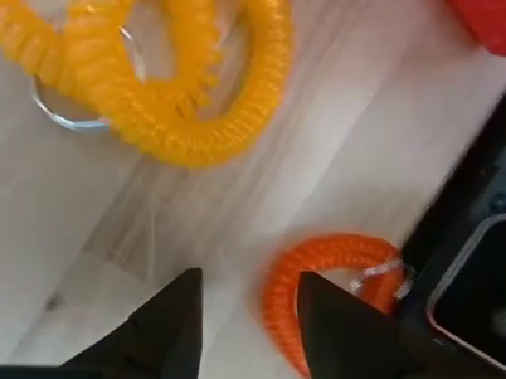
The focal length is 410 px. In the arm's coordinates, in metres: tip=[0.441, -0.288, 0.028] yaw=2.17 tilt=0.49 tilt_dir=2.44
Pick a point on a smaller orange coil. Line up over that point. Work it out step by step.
Smaller orange coil: pixel (285, 295)
Going straight down, the gripper lands at: (219, 268)
Gap right in the picture ≈ 0.017 m
Gap up in the picture ≈ -0.008 m
Picture right, in the arm's axes = (cos(yaw), sin(yaw)) = (cos(2.17), sin(2.17)) = (-0.564, 0.826)
Picture up, in the arm's axes = (-sin(yaw), cos(yaw)) = (-0.826, -0.564)
Move = gap right × picture right + gap up × picture up = 0.017 × (-0.564, 0.826) + (-0.008) × (-0.826, -0.564) = (-0.003, 0.019) m
New position = tip + move = (0.441, -0.288) + (-0.003, 0.019) = (0.438, -0.269) m
Length of the move = √((-0.003)² + 0.019²) = 0.019 m
Lined up before moving (within 0.02 m)? 0.019 < 0.02, so yes
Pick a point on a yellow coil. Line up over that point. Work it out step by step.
Yellow coil: pixel (168, 61)
Going straight down, the gripper lands at: (219, 268)
Gap right in the picture ≈ -0.015 m
Gap up in the picture ≈ 0.058 m
Picture right, in the arm's axes = (cos(yaw), sin(yaw)) = (cos(2.17), sin(2.17)) = (-0.564, 0.826)
Picture up, in the arm's axes = (-sin(yaw), cos(yaw)) = (-0.826, -0.564)
Move = gap right × picture right + gap up × picture up = -0.015 × (-0.564, 0.826) + 0.058 × (-0.826, -0.564) = (-0.039, -0.045) m
New position = tip + move = (0.441, -0.288) + (-0.039, -0.045) = (0.402, -0.333) m
Length of the move = √((-0.039)² + (-0.045)²) = 0.060 m
Lined up before moving (within 0.02 m)? 0.060 ≥ 0.02, so no
